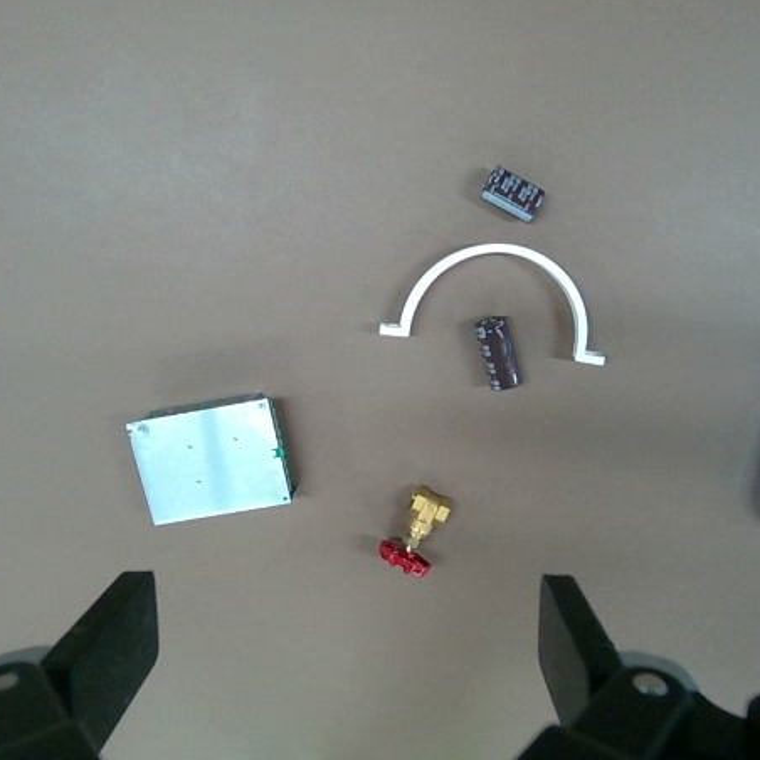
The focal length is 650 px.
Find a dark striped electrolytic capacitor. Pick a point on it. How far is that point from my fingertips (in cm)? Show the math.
Where the fingertips would meet: at (347, 610), depth ≈ 16.4 cm
Dark striped electrolytic capacitor: at (496, 347), depth ≈ 56.5 cm
Forward = object depth − fingertip depth = 56.5 − 16.4 = 40.1 cm
Right of the fingertips ≈ 10.4 cm
Down from the fingertips ≈ -7.7 cm
Straight-line distance = √(forward² + right² + down²) = √(40.1² + 10.4² + (-7.7)²) = 42.1 cm
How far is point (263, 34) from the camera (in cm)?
54.4
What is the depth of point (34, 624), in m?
0.65
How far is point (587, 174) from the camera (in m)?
0.56
